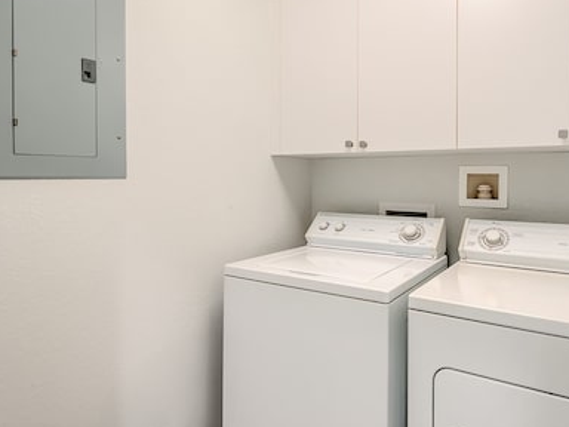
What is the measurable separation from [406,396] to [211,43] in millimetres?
1482

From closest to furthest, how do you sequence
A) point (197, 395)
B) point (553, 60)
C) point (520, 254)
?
1. point (553, 60)
2. point (520, 254)
3. point (197, 395)

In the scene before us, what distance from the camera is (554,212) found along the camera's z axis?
1.44m

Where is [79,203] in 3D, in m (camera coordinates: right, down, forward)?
(-0.60, -0.04, 1.28)

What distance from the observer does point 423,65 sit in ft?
4.53

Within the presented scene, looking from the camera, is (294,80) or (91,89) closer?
(91,89)

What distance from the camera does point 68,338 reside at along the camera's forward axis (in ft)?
4.27

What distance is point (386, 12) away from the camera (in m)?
1.45

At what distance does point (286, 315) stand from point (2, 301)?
764mm

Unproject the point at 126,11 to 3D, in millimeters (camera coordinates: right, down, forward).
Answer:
(-508, -675, 1323)

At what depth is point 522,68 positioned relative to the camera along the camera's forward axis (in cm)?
116

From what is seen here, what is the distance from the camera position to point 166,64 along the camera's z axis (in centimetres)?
145

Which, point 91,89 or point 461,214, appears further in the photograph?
point 461,214

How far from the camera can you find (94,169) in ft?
4.25

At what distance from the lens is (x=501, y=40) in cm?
119

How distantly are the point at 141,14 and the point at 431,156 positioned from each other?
1.32 metres

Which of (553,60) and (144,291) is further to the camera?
(144,291)

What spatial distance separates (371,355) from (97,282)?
0.88 metres

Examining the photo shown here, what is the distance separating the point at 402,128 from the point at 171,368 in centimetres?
127

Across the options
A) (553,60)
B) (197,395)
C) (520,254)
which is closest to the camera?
(553,60)

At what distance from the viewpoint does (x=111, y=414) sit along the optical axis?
143cm

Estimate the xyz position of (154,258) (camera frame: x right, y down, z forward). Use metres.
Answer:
(-0.44, 0.15, 1.48)

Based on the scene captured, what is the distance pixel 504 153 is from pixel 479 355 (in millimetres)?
992
